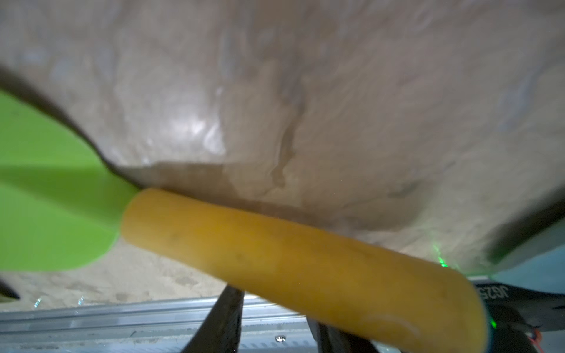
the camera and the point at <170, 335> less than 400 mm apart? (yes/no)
Yes
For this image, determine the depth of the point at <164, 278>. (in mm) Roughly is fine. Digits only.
114
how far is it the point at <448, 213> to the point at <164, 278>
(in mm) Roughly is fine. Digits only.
143
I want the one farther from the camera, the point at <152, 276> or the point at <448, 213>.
point at <152, 276>
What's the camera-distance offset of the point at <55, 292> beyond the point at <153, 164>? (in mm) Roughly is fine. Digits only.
66
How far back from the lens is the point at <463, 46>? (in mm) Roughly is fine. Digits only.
42
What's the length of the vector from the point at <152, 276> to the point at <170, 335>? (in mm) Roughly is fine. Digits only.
99
